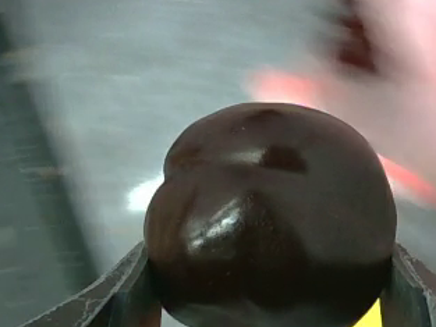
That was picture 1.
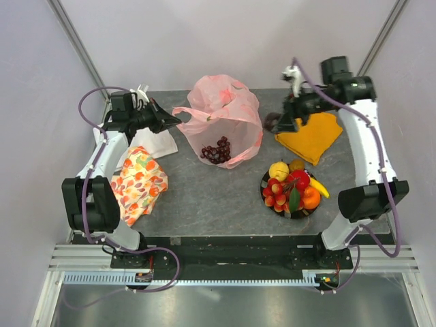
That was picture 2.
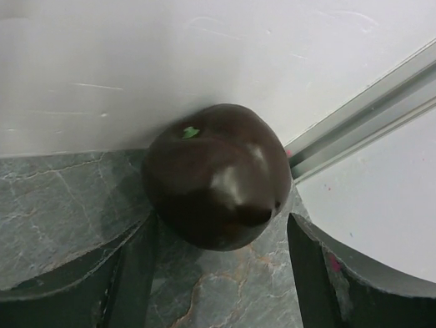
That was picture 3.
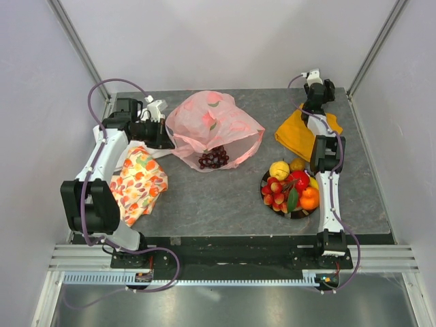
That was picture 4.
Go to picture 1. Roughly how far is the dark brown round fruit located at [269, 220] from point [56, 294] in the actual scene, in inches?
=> 18.2
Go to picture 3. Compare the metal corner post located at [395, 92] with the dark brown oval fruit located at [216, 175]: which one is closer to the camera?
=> dark brown oval fruit
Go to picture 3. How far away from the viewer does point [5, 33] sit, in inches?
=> 3.5
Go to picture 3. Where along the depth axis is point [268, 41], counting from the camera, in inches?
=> 5.3
